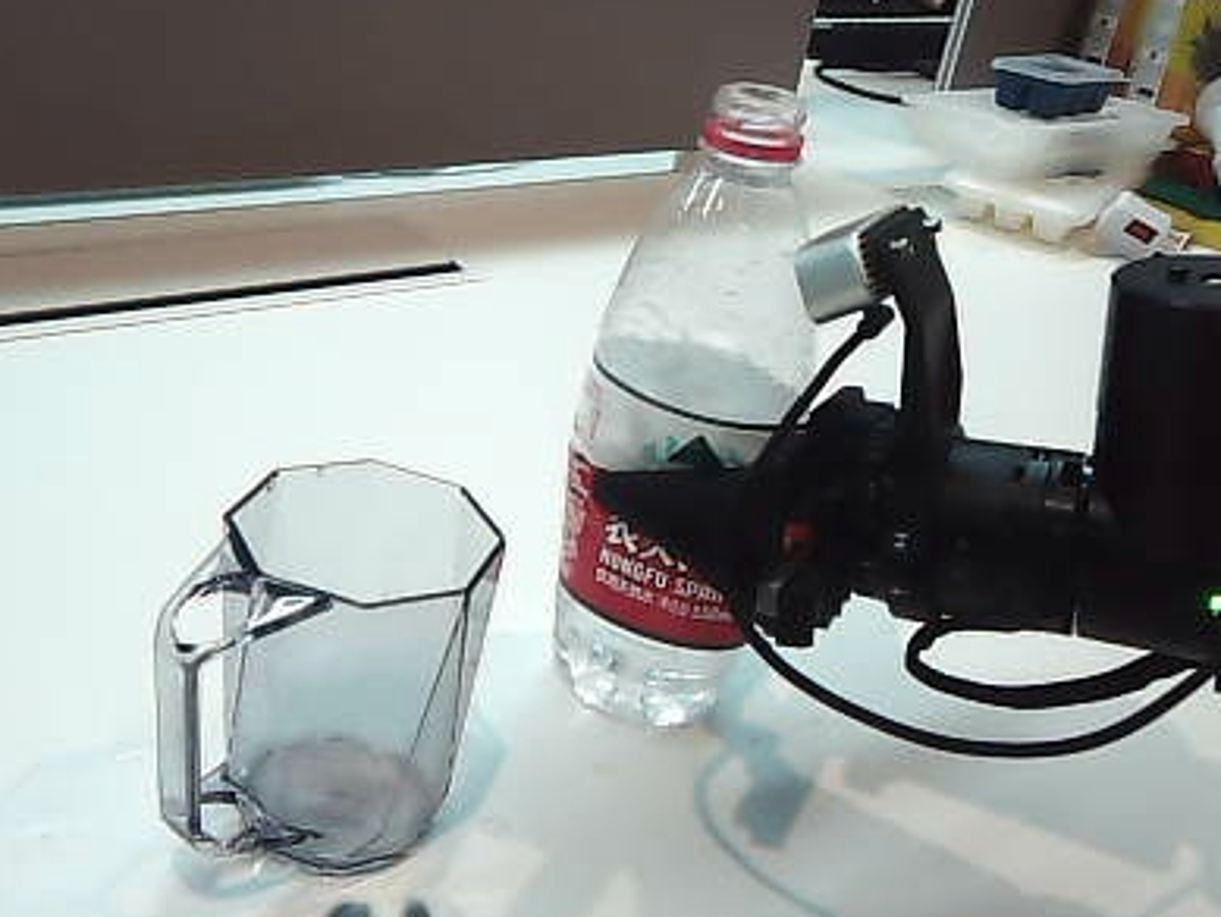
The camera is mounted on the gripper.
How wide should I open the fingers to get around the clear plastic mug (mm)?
around 94 millimeters
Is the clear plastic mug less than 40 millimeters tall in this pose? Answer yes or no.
no
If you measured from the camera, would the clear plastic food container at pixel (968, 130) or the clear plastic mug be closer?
the clear plastic mug
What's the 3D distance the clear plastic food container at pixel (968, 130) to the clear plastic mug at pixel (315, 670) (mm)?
around 932 millimeters
